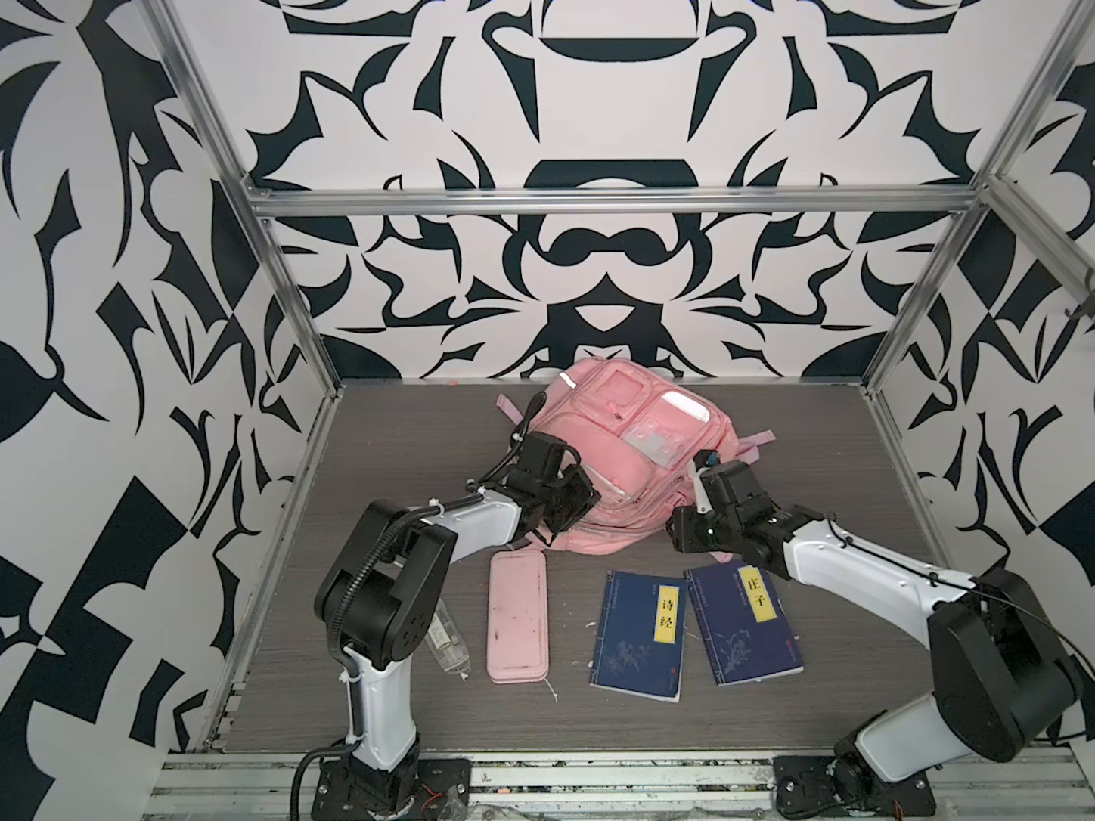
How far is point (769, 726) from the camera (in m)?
0.814
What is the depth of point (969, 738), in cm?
47.8
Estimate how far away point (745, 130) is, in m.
0.890
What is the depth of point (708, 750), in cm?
79.1
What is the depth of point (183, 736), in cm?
82.0
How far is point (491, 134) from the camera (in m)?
0.894
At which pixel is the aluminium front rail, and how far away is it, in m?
(187, 788), 0.764 m
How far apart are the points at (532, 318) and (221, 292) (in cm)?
53.5
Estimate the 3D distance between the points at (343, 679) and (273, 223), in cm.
81.6
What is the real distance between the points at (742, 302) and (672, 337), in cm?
15.6
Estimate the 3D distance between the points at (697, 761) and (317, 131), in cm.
108.1
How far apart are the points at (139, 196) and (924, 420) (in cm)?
133.5
